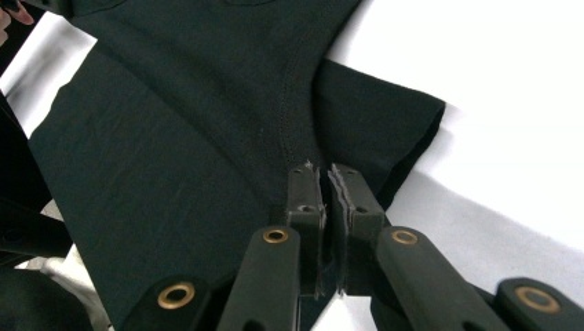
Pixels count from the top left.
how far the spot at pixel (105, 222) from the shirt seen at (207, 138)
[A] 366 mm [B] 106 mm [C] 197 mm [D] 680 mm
B
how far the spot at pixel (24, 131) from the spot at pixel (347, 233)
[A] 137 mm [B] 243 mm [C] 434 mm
C
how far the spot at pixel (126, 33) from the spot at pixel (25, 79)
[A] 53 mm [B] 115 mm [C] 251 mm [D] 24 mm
C
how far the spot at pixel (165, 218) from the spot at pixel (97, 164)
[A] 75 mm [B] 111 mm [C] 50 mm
B
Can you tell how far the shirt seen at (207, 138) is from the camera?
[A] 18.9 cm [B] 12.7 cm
A
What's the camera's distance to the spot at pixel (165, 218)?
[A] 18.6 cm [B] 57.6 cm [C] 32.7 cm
A
